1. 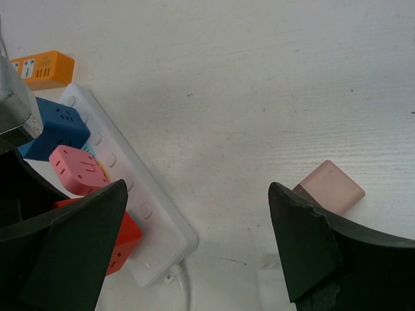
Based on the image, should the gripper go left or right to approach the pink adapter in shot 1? Left
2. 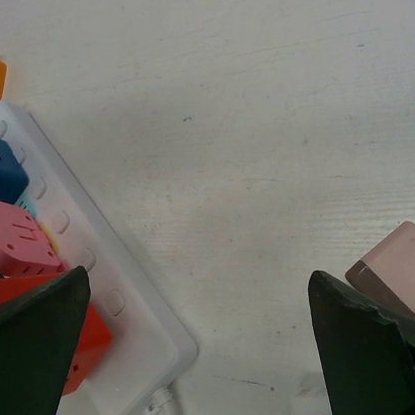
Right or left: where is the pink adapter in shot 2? Left
